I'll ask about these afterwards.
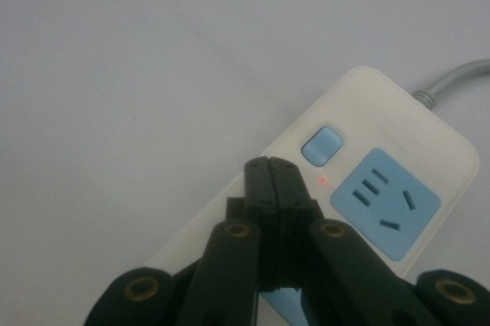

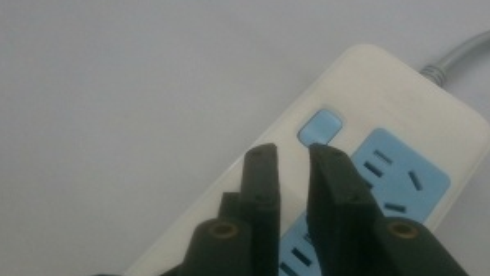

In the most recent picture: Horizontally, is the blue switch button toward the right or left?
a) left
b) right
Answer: b) right
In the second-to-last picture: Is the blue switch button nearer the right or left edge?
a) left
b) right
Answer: b) right
